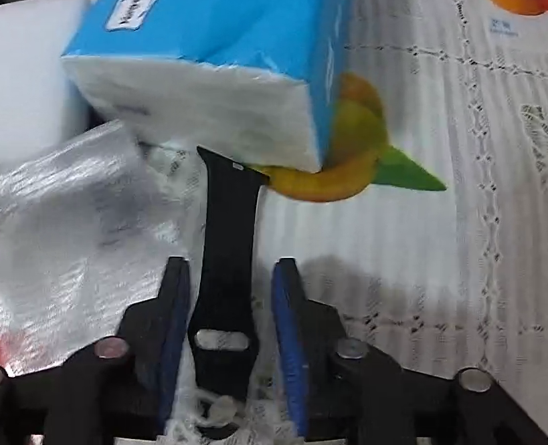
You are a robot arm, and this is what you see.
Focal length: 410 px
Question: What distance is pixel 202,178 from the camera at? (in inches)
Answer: Somewhere near 6.2 inches.

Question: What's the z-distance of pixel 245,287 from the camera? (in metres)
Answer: Roughly 0.137 metres.

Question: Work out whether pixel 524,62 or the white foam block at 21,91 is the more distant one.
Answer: That would be pixel 524,62.

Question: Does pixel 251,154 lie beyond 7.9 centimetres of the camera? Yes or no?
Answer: Yes

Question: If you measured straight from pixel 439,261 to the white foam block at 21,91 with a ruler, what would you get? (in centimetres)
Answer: Somewhere around 17.0 centimetres.

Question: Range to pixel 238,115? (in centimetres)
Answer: 12.8 centimetres from the camera.

